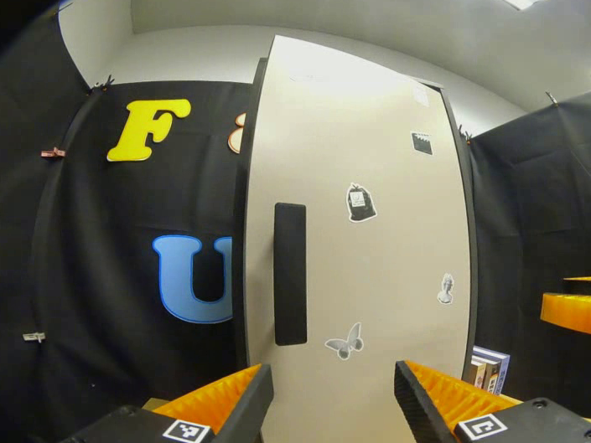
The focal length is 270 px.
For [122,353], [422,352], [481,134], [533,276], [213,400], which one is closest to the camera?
[213,400]

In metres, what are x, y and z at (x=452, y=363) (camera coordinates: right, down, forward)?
(0.234, 0.246, 0.302)

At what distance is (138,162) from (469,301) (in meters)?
1.006

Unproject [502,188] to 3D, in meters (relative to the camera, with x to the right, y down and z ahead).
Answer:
(0.968, -0.204, 0.986)

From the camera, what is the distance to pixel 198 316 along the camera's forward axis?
72.6cm

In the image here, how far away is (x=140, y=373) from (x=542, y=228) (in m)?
1.654

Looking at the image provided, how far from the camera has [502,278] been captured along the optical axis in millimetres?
912

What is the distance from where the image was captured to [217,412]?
8.4 cm

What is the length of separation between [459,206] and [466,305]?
176 millimetres

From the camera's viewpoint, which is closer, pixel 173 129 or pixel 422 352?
pixel 422 352

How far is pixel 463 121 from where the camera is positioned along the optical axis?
3.626ft

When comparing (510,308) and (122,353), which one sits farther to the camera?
(510,308)

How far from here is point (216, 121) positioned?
2.950 feet

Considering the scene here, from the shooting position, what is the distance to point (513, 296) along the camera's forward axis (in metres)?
0.841

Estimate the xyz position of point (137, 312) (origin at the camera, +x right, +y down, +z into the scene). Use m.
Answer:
(-0.505, 0.306, 0.688)

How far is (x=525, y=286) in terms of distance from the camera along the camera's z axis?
0.798 meters

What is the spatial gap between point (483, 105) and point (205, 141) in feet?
4.995

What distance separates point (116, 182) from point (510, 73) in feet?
6.821

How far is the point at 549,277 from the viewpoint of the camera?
69.7cm

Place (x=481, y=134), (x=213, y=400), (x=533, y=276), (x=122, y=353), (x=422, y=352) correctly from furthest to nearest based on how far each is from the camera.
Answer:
(x=481, y=134) → (x=533, y=276) → (x=122, y=353) → (x=422, y=352) → (x=213, y=400)

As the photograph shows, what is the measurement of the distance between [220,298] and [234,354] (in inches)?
8.06

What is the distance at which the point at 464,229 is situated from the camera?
0.353 metres

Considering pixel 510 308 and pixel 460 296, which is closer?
pixel 460 296
